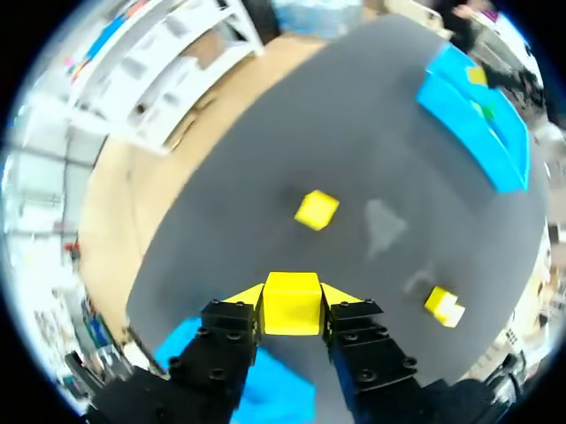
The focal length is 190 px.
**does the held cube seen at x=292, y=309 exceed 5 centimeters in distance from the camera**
yes

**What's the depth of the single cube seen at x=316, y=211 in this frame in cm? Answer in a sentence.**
It's 19.5 centimeters away.

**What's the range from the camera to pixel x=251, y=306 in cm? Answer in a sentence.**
It's 8.7 centimeters away.

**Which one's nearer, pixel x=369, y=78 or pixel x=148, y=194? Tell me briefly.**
Pixel x=369, y=78, by the look of it.

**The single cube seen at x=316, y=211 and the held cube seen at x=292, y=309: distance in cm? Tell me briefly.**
Around 11.4 centimeters.

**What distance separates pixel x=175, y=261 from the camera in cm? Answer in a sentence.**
I'd estimate 26.2 centimeters.

